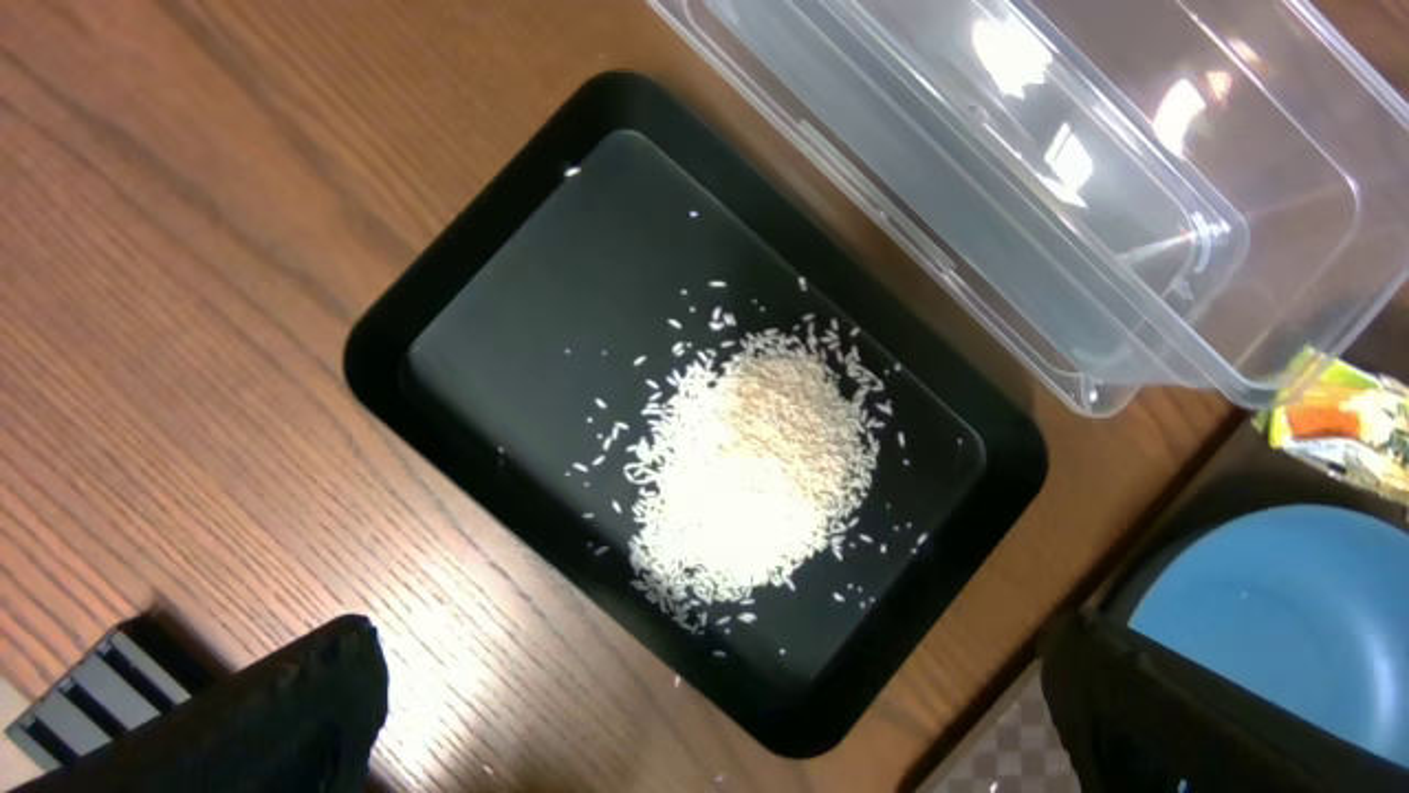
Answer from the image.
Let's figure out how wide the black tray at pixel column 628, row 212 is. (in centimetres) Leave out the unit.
20.3
